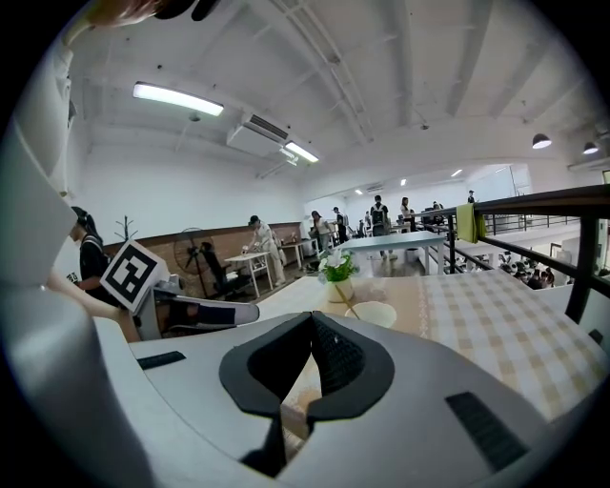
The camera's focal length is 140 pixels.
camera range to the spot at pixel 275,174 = 4.19 m
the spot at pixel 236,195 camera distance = 3.19 m
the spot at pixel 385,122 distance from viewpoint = 2.68 m
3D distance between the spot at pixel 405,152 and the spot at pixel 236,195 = 4.50 m
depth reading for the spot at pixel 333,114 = 2.41 m
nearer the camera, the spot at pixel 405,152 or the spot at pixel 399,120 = The spot at pixel 399,120
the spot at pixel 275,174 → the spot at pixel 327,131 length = 2.02 m
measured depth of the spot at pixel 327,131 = 2.93 m
